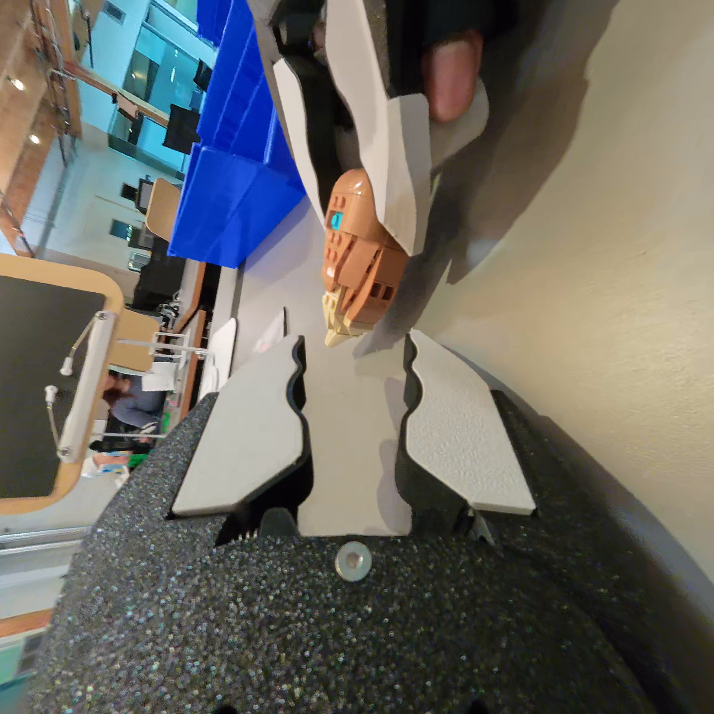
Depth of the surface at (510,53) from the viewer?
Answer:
The camera is 6 inches from the surface at (510,53).
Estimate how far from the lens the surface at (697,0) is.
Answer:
Estimated at 4 inches.
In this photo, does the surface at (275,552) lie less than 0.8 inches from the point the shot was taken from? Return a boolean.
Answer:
False
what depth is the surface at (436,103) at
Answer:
4 inches.
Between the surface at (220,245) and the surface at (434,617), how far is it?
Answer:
20 inches or so.
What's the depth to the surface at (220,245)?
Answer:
Around 17 inches.
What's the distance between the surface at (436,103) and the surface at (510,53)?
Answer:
~3 inches
